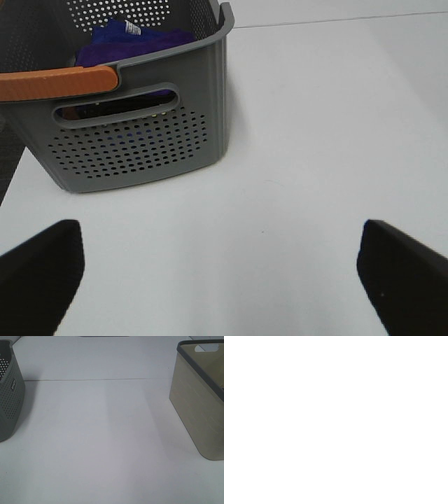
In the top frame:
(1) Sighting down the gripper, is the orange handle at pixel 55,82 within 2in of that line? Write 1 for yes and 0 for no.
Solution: 0
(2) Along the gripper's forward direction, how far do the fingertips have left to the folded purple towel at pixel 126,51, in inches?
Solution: 16.8in
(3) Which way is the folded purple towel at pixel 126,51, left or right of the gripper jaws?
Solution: left
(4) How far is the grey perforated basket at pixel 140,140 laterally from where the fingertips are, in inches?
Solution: 3.4in to the left
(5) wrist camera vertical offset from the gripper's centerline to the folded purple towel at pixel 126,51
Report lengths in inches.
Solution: 1.2in up
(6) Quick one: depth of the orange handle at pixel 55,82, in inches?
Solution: 11.5in
